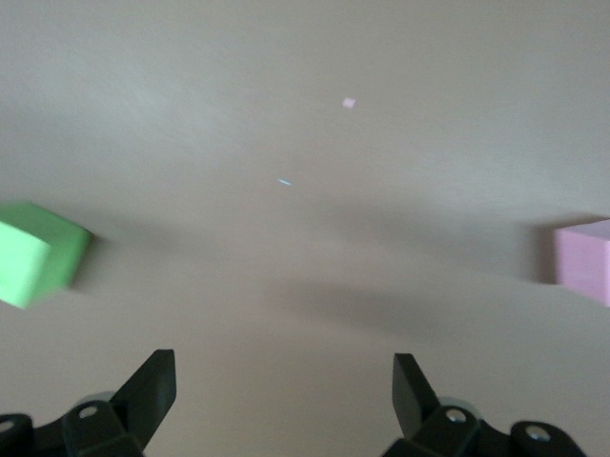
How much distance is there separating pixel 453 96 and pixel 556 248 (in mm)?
183

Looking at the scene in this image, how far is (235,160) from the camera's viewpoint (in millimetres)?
336

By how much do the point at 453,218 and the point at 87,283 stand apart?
35.6cm

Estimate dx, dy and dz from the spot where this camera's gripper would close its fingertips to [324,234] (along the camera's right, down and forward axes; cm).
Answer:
(2.6, -6.0, 18.7)

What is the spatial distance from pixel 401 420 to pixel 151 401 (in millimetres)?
90

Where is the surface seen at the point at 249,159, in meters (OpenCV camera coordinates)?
(-0.053, -0.067, 0.336)

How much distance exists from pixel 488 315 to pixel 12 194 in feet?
1.542

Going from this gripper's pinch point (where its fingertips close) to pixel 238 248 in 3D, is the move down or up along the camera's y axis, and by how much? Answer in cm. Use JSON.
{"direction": "up", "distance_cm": 4.8}

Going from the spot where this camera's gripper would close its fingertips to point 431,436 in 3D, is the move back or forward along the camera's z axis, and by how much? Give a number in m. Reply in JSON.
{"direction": "back", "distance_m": 0.069}

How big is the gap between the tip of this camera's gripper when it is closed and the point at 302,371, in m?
0.228

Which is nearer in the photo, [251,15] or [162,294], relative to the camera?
[251,15]

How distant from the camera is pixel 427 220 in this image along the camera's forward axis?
35.4 cm

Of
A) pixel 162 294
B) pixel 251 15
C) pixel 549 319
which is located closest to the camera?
pixel 251 15

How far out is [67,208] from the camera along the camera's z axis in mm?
337

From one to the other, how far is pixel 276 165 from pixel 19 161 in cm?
23.0

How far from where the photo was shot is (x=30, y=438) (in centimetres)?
9.8

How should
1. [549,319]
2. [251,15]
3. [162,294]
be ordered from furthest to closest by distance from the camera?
[549,319] > [162,294] > [251,15]

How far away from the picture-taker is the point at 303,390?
38.1 cm

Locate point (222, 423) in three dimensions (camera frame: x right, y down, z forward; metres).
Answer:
(-0.089, 0.200, 0.384)

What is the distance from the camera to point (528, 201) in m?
0.355

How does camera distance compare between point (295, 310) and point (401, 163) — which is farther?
point (295, 310)

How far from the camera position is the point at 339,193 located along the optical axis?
0.345m

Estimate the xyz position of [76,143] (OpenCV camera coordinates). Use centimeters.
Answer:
(-20.6, -8.0, 32.7)

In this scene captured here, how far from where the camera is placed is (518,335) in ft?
1.248

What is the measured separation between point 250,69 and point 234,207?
122 millimetres

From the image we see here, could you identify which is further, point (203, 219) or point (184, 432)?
point (184, 432)

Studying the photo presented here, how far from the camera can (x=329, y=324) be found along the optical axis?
369 mm
